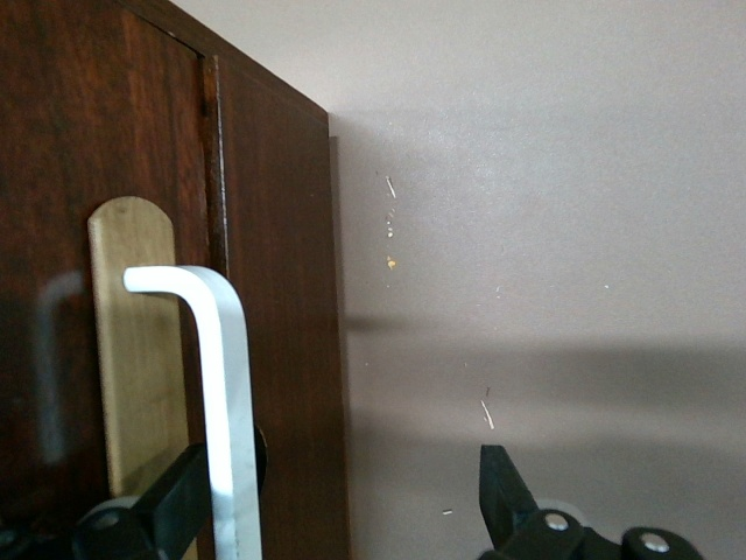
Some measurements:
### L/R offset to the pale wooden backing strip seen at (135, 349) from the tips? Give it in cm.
left: 5.9

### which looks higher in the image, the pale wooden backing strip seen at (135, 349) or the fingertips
the pale wooden backing strip seen at (135, 349)

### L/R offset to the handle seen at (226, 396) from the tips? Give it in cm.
left: 3.0

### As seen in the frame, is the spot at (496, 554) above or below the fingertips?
below

